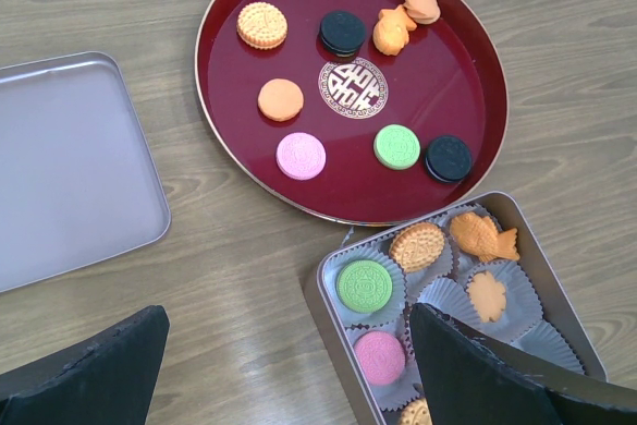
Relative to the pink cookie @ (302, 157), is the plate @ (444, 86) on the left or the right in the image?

Right

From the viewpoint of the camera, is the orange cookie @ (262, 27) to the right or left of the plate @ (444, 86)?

Left

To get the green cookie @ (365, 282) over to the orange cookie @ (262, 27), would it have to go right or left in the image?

Left

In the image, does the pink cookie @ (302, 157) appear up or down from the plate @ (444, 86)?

Down

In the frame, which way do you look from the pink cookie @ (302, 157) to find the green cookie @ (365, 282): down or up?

Down

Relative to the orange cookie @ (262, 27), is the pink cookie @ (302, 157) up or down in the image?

Down

